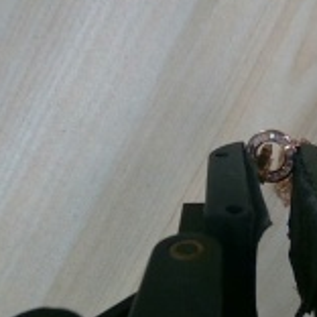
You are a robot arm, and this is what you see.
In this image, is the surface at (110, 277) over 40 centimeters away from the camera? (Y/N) N.
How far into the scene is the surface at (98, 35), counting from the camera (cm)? 16.0 centimeters.
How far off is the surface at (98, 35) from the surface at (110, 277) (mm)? 89 millimeters.
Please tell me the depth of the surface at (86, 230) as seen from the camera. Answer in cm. 17.0 centimeters.
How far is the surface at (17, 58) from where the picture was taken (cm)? 16.5 centimeters.
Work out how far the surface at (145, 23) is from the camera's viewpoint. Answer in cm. 15.7 centimeters.
